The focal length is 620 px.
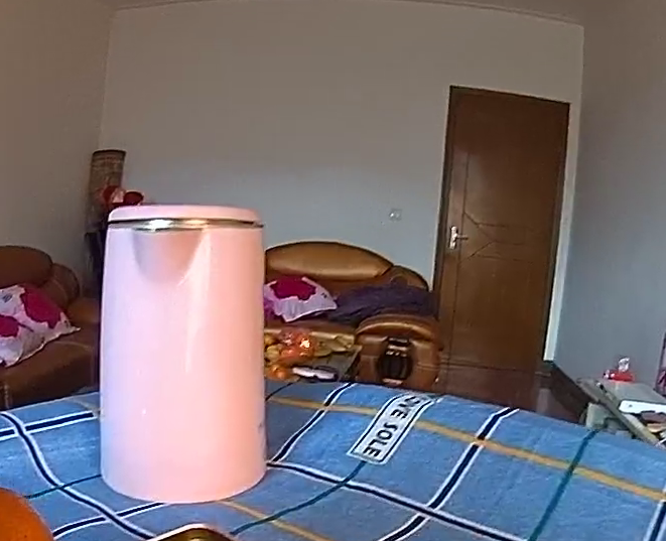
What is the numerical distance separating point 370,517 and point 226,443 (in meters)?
0.12

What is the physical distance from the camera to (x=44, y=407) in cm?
52.1

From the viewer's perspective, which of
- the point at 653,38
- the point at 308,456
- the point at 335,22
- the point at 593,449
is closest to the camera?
the point at 593,449

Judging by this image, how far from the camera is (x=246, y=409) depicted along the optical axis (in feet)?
1.50

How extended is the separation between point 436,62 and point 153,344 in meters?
4.32

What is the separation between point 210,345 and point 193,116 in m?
4.32

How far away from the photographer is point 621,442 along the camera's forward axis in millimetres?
422

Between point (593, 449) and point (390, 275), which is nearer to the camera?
point (593, 449)

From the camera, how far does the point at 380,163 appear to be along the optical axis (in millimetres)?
4397

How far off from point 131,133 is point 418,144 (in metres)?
2.11

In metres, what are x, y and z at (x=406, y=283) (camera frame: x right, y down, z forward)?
(0.465, 0.080, 3.948)

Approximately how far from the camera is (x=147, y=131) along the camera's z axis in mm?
4491

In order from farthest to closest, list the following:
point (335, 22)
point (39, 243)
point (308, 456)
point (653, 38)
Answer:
point (335, 22)
point (39, 243)
point (653, 38)
point (308, 456)

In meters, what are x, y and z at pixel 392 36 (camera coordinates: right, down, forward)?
(0.400, -1.757, 4.346)

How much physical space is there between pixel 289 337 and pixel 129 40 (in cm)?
296.8

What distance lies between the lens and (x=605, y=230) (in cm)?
356.1

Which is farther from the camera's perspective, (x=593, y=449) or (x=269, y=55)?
(x=269, y=55)

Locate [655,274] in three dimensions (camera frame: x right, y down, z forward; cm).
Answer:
(154.0, -6.2, 273.1)

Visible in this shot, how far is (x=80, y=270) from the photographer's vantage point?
422.1cm

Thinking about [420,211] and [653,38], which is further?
[420,211]

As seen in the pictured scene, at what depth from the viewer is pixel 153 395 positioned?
423mm

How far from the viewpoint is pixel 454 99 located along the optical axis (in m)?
4.37

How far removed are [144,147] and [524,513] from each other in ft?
14.88
